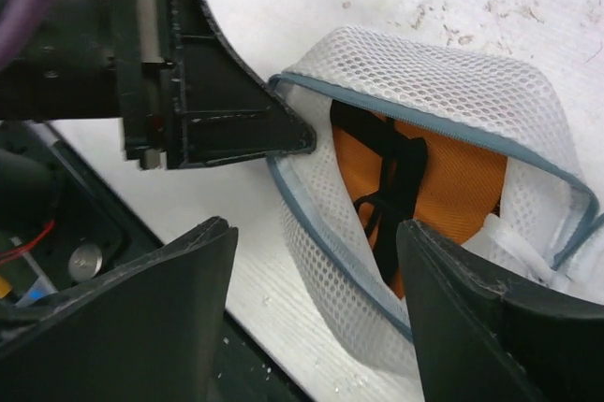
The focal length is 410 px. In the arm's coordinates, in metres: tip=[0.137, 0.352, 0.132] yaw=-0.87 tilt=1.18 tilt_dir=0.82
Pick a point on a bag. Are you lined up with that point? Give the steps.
Bag: at (446, 153)
Going straight down, the gripper lands at: (352, 247)
Error right in the picture ≈ 0.052 m
Error up in the picture ≈ 0.053 m
Picture right, in the arm's axes = (cos(yaw), sin(yaw)) = (cos(-0.87), sin(-0.87)) = (0.645, -0.764)
Picture up, in the arm's axes = (-sin(yaw), cos(yaw)) = (0.764, 0.645)
Move = error right * picture right + error up * picture up = 0.052 * (0.645, -0.764) + 0.053 * (0.764, 0.645) = (0.074, -0.006) m
New position = tip + move = (0.137, 0.352) + (0.074, -0.006) = (0.211, 0.346) m
Length of the move = sqrt(0.074^2 + (-0.006)^2) = 0.074 m
Lined up (within 0.02 m)? 0.074 >= 0.02, so no
